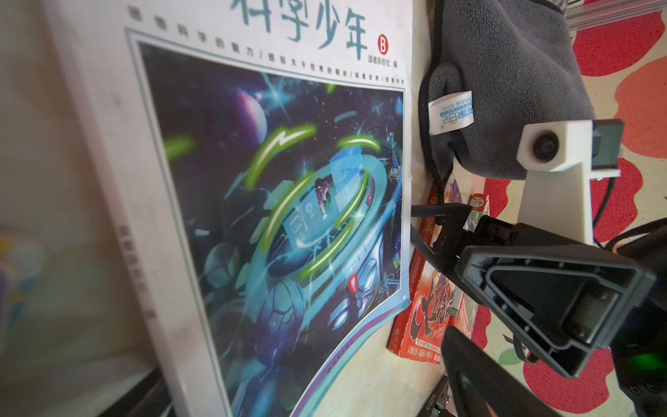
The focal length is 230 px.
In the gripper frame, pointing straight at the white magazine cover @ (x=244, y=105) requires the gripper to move up.
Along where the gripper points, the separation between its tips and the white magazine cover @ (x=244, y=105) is 2.5 cm.
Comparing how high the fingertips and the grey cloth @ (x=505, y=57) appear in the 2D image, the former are lower.
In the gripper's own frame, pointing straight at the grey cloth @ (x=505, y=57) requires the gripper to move up.
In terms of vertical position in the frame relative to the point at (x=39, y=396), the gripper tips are further up.
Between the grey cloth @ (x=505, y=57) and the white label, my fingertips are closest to the white label.
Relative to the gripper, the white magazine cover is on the left.
